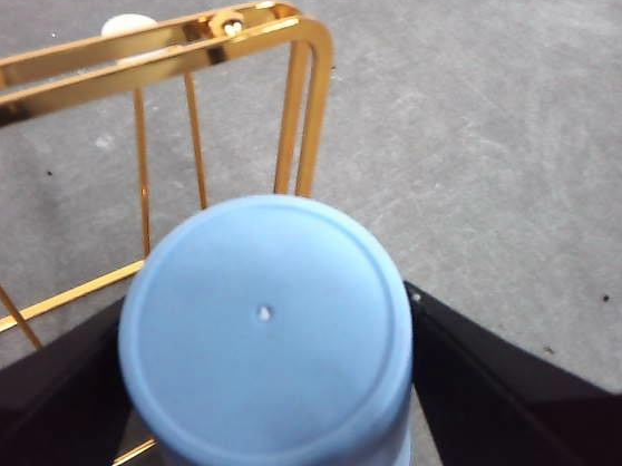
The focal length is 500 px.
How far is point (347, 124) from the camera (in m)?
0.366
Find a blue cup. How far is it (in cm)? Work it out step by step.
Pixel: (268, 329)
Endpoints: (119, 330), (410, 330)
Span in the image = 410 - 119 = 291 px
True span: about 5.4 cm
Distance = focal length * true span / span in the image = 500 * 5.4 / 291 = 9.3 cm
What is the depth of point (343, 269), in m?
0.101
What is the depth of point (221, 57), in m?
0.118
